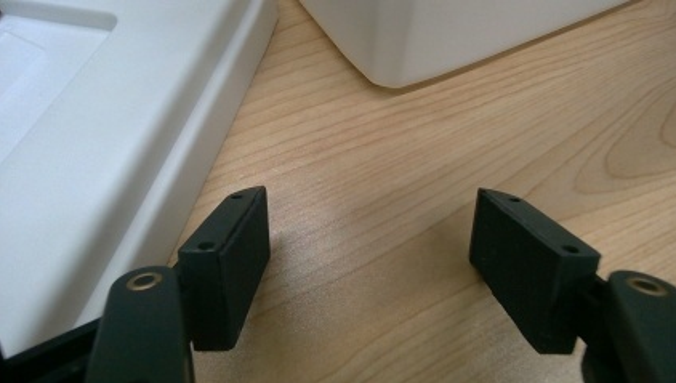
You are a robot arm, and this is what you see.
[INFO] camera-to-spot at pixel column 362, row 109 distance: 138 millimeters
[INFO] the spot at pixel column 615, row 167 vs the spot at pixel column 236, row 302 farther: The spot at pixel column 615, row 167
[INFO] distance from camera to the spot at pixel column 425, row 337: 97 millimeters
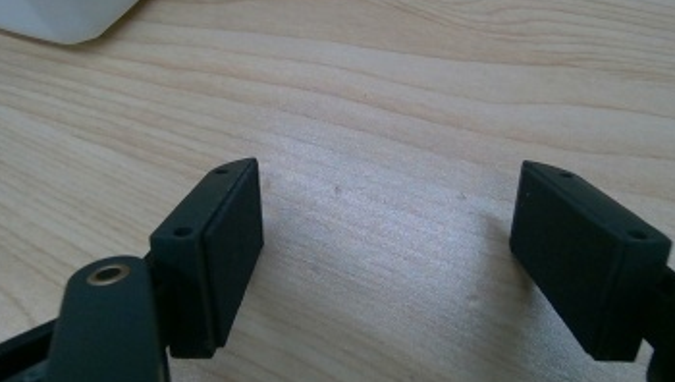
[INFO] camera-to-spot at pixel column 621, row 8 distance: 143 millimeters
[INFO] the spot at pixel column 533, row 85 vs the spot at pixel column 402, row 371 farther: The spot at pixel column 533, row 85
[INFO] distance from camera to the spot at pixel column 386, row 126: 123 millimeters
